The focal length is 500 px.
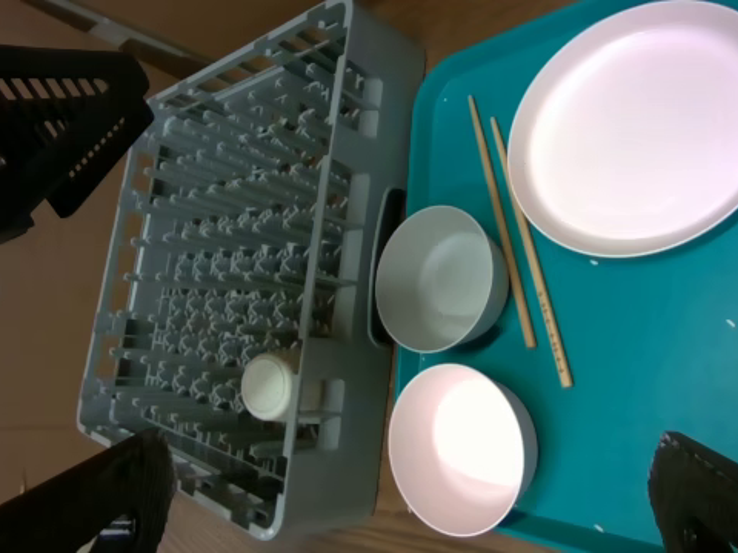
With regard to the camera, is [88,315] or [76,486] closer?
[76,486]

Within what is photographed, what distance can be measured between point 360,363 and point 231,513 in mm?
166

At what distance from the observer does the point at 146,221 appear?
0.795 metres

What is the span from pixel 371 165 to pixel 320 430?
0.797 feet

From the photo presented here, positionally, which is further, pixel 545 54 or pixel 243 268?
pixel 243 268

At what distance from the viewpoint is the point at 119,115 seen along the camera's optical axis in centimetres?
21.0

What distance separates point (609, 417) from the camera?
0.330 m

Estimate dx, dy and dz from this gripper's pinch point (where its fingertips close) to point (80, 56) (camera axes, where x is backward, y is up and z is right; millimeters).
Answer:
(-106, 120, -118)

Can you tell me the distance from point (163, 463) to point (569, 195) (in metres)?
0.351

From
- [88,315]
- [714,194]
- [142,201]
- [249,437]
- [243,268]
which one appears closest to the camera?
[714,194]

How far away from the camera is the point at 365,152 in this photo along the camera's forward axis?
46.2cm

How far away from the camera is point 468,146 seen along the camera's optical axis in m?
0.457

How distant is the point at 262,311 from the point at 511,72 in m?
0.370

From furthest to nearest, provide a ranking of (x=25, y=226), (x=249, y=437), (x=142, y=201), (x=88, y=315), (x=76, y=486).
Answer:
(x=88, y=315) > (x=142, y=201) > (x=249, y=437) > (x=25, y=226) > (x=76, y=486)

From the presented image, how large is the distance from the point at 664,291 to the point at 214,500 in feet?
1.356

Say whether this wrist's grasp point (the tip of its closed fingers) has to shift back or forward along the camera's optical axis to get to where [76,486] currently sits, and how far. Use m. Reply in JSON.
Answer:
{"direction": "back", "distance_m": 0.021}

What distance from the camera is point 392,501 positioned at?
1.482ft

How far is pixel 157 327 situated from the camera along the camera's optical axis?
29.02 inches

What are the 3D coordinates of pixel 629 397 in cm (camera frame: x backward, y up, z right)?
(-32.2, -8.1, 17.6)

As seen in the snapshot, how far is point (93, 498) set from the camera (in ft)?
0.249

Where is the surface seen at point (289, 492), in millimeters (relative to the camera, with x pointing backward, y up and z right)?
(-406, -173, -63)

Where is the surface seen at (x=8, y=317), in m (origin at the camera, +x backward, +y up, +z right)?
(-0.817, -0.063, -0.558)

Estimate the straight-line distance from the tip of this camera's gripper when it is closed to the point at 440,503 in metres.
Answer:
0.322

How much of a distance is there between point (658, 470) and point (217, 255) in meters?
0.662

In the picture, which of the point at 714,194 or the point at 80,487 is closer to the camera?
the point at 80,487

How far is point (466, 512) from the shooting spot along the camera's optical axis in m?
0.368

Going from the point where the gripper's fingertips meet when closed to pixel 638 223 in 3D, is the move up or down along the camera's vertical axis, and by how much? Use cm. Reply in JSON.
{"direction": "up", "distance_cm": 7.2}
